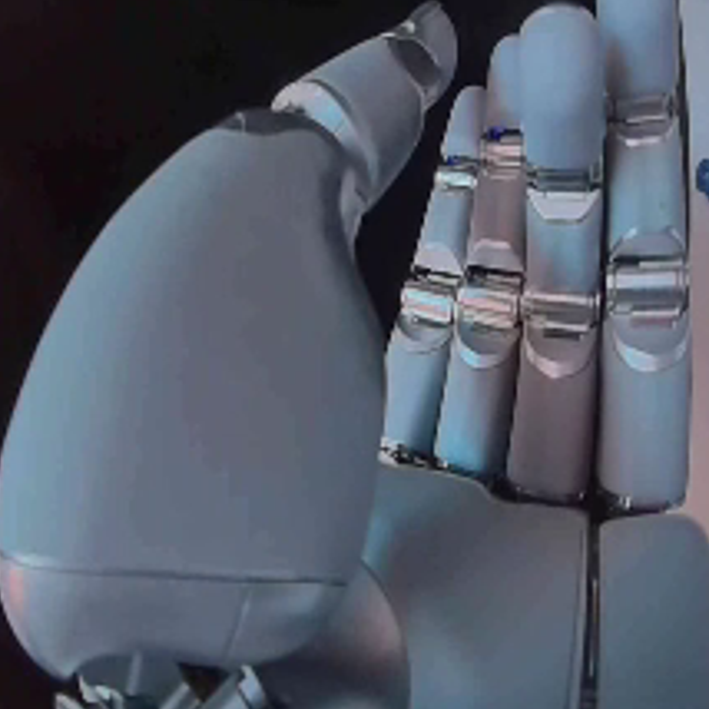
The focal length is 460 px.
Give me the direct distance from the surface at 38,240 to the surface at 170,84. In millimetres, please. No need to be exact. Leave out the unit.
Answer: 329
Is the surface at 117,24 nearer than 970 millimeters to the camera or not? Answer yes or no.
Answer: Yes.
The surface at 38,240: less than 1500 millimeters from camera? Answer yes or no.
Answer: Yes.
